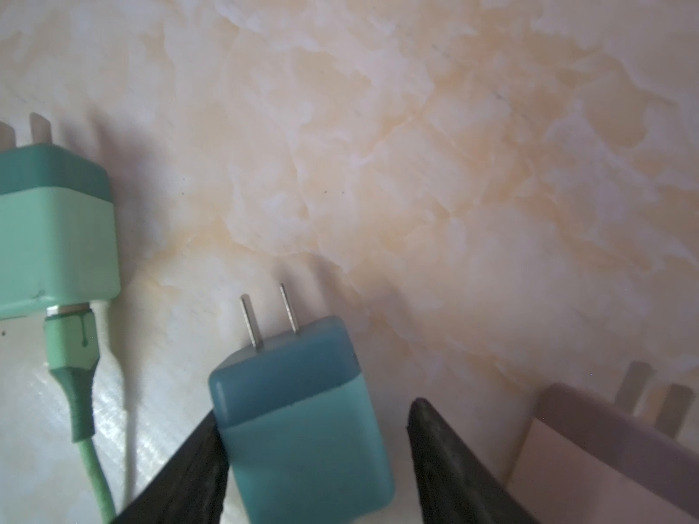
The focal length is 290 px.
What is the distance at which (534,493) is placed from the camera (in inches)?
3.77

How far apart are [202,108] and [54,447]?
0.413 ft

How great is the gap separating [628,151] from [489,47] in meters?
0.06

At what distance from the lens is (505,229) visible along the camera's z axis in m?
0.11

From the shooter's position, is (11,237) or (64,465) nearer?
(11,237)

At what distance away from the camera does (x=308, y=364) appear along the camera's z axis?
82 mm

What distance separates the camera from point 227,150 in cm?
10.6

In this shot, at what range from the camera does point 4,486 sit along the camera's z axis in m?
0.09

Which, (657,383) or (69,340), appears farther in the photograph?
(657,383)

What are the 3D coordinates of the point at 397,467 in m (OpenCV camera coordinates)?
(0.015, 0.065, 0.105)

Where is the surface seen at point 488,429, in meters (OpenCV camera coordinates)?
(0.047, 0.053, 0.108)

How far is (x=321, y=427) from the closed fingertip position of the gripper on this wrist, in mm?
17

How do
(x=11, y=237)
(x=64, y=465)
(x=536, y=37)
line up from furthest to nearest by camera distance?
(x=536, y=37), (x=64, y=465), (x=11, y=237)

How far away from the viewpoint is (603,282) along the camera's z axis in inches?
4.54

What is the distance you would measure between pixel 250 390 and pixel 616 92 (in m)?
0.16

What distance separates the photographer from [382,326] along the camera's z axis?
10.8 centimetres

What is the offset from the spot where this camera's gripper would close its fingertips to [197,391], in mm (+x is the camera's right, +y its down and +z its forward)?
(-42, -4, 4)

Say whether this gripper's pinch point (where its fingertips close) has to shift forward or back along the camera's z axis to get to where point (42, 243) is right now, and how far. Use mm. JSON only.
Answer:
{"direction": "back", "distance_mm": 22}

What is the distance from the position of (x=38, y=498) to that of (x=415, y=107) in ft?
0.62

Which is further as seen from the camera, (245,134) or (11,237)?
(245,134)

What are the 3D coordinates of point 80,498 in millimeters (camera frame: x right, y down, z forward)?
(-93, 76, 95)

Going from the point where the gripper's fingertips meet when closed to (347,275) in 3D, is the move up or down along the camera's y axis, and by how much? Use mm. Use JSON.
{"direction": "up", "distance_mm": 42}

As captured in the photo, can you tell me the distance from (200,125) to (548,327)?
145 millimetres

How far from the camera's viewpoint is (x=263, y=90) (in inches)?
4.30

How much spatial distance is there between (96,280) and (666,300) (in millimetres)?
194

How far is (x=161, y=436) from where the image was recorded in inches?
3.85

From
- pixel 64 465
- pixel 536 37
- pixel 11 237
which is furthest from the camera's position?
pixel 536 37
